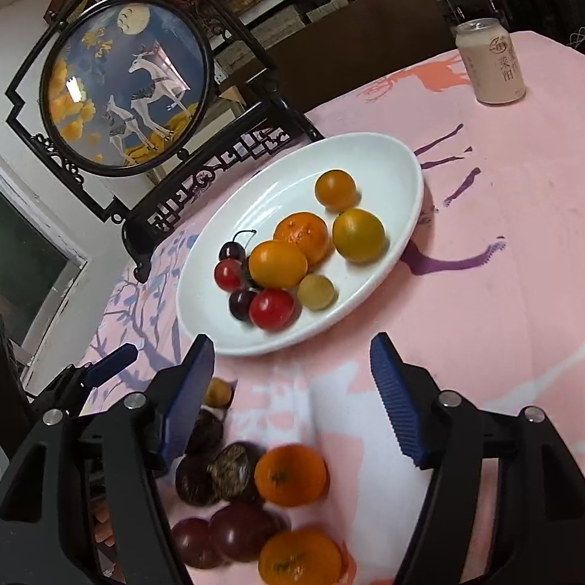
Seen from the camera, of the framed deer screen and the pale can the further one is the framed deer screen.
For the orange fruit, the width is 4.3 cm.
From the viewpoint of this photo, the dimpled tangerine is 23.3 cm away.
